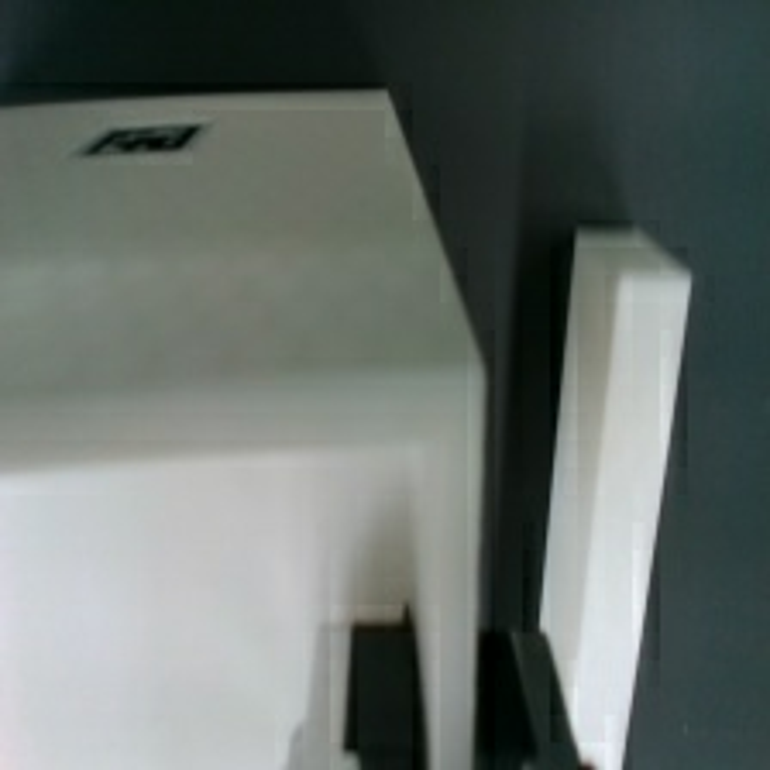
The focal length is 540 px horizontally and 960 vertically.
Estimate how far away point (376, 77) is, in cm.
16.1
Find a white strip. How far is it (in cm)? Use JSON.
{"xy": [630, 300], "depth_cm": 15.2}
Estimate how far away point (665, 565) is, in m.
0.208
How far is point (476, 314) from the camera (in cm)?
18.0
